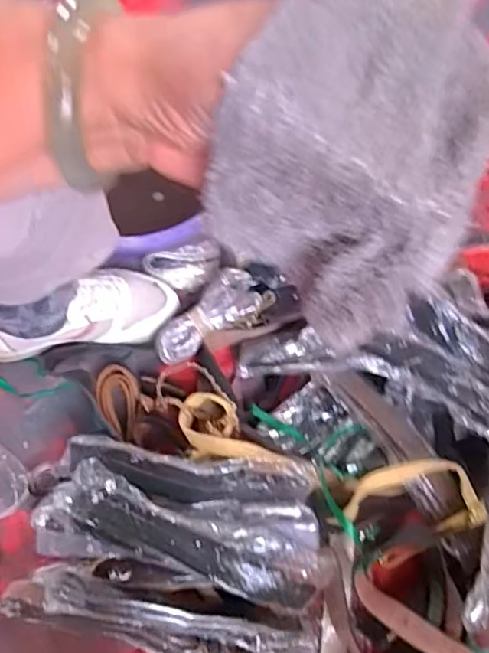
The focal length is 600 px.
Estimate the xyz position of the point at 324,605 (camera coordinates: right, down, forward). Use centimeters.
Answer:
(8.7, 30.6, 66.7)

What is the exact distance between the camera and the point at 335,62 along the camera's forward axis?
171 mm

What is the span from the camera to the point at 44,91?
0.213 metres

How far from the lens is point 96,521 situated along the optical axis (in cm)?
58.3

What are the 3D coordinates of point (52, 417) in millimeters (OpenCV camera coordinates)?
(-228, 108, 700)

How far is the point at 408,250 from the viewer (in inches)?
7.50

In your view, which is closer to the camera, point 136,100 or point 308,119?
point 308,119

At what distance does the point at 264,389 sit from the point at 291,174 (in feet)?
1.825

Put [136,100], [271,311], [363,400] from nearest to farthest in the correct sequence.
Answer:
[136,100] → [363,400] → [271,311]

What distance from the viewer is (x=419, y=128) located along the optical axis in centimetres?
17.2

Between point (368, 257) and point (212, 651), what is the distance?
495 mm

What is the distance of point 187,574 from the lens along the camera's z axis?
604mm

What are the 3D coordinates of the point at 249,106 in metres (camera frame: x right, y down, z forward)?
(0.001, -0.063, 0.170)

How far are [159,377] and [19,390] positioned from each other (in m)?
0.170

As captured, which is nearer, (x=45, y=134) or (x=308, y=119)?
(x=308, y=119)

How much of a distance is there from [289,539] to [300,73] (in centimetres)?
51.8

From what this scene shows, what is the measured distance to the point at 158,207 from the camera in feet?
2.577

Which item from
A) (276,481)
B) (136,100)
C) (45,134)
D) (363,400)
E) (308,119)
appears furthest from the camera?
(363,400)

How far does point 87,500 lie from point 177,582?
129 mm

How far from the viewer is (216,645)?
57.3cm

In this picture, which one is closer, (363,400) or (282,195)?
(282,195)

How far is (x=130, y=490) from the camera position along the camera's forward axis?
0.577m

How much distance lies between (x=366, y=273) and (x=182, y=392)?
50.6 centimetres
